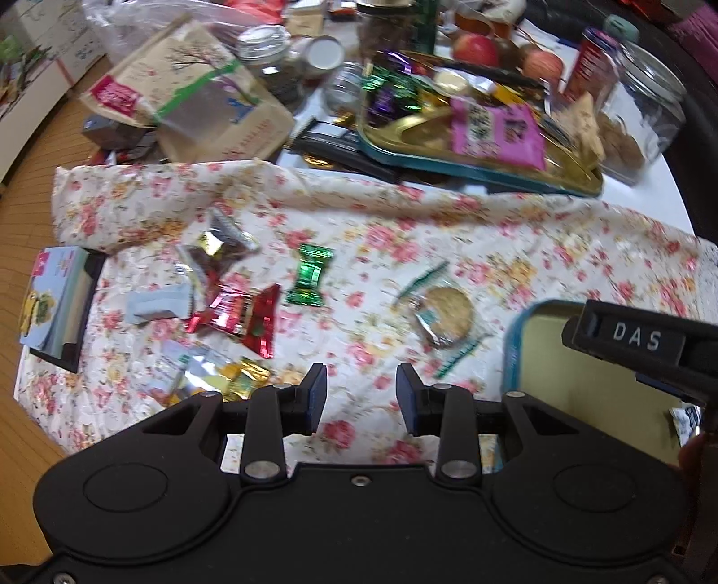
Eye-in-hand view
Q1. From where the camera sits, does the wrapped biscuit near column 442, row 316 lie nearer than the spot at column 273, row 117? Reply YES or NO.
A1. YES

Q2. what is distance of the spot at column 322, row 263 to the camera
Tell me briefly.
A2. It's 298 mm away.

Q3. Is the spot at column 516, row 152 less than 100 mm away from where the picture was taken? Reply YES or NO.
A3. NO

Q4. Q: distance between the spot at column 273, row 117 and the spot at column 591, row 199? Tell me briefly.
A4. roughly 371 mm

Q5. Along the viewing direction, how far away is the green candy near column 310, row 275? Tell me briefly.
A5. Close to 294 mm.

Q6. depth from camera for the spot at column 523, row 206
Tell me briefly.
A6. Maybe 293 mm.

